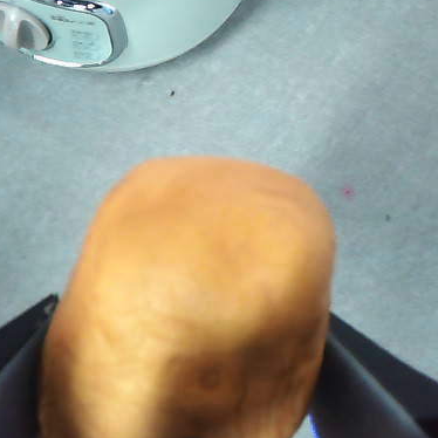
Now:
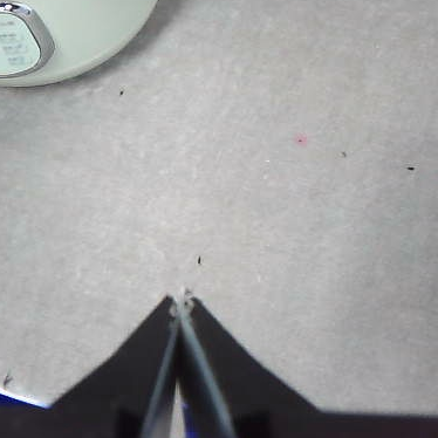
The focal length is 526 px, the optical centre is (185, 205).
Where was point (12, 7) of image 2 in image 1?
[95, 6]
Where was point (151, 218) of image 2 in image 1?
hidden
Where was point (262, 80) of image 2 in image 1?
[323, 114]
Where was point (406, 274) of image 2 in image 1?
[415, 353]
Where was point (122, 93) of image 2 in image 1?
[173, 93]
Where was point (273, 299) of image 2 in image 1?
hidden
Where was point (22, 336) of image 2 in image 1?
hidden
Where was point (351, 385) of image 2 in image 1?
out of view
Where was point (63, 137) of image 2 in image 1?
[103, 131]
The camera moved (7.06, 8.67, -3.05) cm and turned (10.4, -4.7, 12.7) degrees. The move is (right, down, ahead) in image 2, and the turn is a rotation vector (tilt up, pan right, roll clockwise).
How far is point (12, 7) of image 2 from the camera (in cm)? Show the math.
In image 1: (95, 6)
Lens distortion: small
With the camera's turn undone = (95, 6) rotated by (-10.4, 4.7, -12.7) degrees = (113, 128)
Shift in y = 128 - 7 = 121 px
Pixels from centre = 128 - 205 = -77 px
Depth = (focal length · move down - pixels from centre · move ahead) / shift = (526 · 8.67 - (-77) · (-3.05)) / 121 = (4560.42 - 234.85) / 121 = 4325.57 / 121 = 35.7 cm
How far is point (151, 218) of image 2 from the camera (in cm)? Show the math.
In image 1: hidden, so can't triangulate
Estimated depth ≈ 42.0 cm
